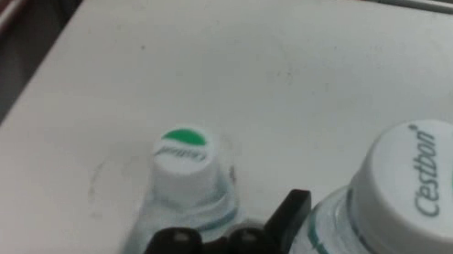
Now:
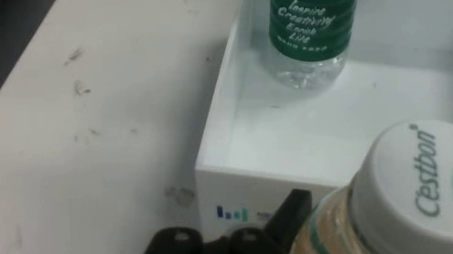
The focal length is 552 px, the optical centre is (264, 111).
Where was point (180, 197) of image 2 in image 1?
out of view
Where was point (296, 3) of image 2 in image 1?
out of view
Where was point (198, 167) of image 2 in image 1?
out of view
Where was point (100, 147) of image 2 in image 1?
out of view
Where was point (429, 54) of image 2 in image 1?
out of view
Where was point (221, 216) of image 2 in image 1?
out of view
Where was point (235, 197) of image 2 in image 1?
out of view
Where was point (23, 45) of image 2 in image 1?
out of view
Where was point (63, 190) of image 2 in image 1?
out of view
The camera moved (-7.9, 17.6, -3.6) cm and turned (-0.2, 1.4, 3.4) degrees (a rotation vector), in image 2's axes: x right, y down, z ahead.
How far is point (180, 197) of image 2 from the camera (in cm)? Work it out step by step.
Same point in image 1: out of view, so can't triangulate
Estimated depth ≈ 35.5 cm
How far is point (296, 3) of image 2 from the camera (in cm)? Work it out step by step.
Same point in image 1: out of view, so can't triangulate
Estimated depth ≈ 35.5 cm
